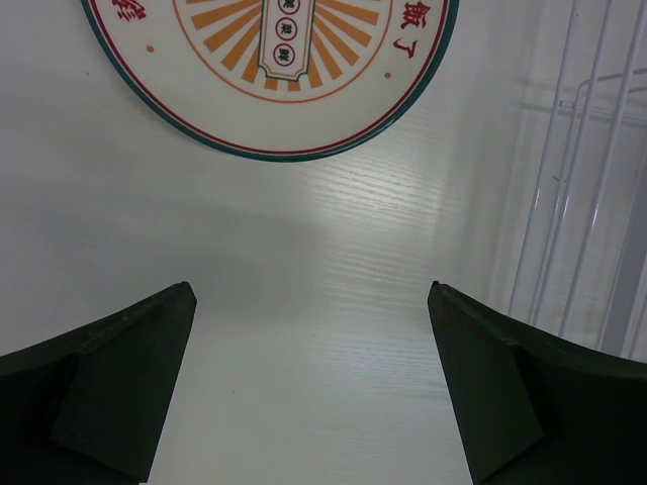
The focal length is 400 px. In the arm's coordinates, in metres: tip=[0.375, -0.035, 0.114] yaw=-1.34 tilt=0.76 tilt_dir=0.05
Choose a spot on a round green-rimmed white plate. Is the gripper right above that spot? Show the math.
Round green-rimmed white plate: pixel (264, 80)
Going straight down, the gripper lands at: (287, 251)
Gap right in the picture ≈ -0.013 m
Gap up in the picture ≈ 0.103 m
Picture right, in the arm's axes = (cos(yaw), sin(yaw)) = (cos(-1.34), sin(-1.34)) = (0.229, -0.973)
Picture up, in the arm's axes = (-sin(yaw), cos(yaw)) = (0.973, 0.229)
Move = gap right · picture right + gap up · picture up = -0.013 · (0.229, -0.973) + 0.103 · (0.973, 0.229) = (0.097, 0.036) m
New position = tip + move = (0.375, -0.035) + (0.097, 0.036) = (0.472, 0.001) m
Distance to move = √(0.097² + 0.036²) = 0.103 m
Lined up (within 0.02 m)? 0.103 ≥ 0.02, so no
